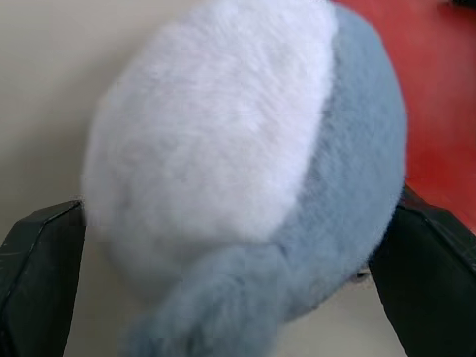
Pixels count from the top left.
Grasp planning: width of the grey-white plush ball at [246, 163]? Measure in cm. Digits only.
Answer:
6.5
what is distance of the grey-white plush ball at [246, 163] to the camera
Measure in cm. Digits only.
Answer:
6.7
